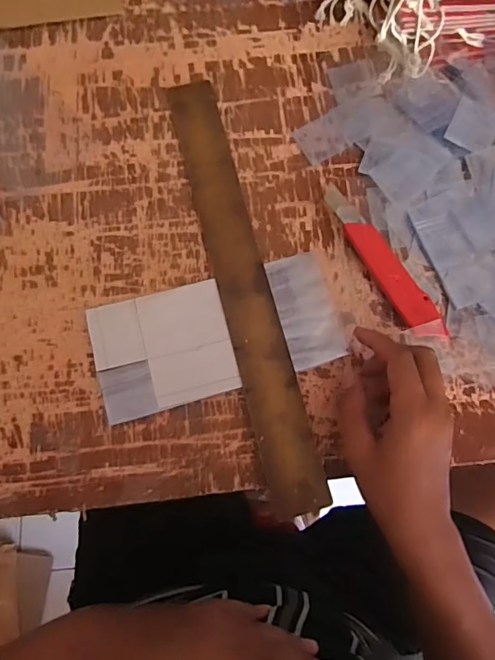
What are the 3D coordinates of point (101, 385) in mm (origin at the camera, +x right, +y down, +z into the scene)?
(-130, 49, 420)

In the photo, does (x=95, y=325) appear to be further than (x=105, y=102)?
No

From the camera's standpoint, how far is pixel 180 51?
51.3 centimetres

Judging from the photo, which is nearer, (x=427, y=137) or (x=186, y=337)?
(x=186, y=337)

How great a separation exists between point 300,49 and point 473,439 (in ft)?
1.437

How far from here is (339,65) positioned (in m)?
0.507

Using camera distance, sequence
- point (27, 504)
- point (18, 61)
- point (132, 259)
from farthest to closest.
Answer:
point (18, 61) → point (132, 259) → point (27, 504)

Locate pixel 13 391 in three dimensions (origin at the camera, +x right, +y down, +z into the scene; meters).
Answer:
(-0.211, 0.055, 0.425)

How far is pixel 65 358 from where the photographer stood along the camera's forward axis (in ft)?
1.413

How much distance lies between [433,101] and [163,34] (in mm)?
300

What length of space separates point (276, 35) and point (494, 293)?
0.361 meters

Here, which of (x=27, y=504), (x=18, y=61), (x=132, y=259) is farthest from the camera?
(x=18, y=61)

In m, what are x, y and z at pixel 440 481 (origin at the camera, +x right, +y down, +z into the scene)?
(0.145, 0.113, 0.353)

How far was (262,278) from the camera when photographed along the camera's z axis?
44.0 centimetres

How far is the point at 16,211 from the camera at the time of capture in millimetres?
463

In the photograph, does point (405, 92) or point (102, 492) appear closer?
point (102, 492)

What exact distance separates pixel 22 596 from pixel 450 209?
4.295 ft

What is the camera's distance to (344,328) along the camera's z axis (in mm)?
434

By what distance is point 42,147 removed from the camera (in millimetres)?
481

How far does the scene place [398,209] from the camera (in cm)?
45.4

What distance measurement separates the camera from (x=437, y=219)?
45.0 centimetres

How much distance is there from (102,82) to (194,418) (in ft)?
1.206

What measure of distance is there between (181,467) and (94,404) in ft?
0.317
